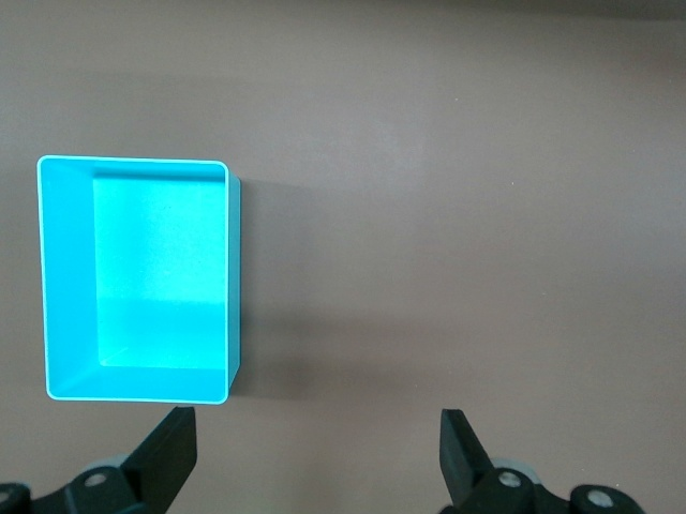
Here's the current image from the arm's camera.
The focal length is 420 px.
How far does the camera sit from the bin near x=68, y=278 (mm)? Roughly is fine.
Roughly 569 millimeters
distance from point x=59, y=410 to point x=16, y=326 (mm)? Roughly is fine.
Roughly 150 millimeters
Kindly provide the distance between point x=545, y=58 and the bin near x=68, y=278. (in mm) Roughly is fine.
Roughly 752 millimeters
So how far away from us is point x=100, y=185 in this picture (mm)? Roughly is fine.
Roughly 617 millimeters
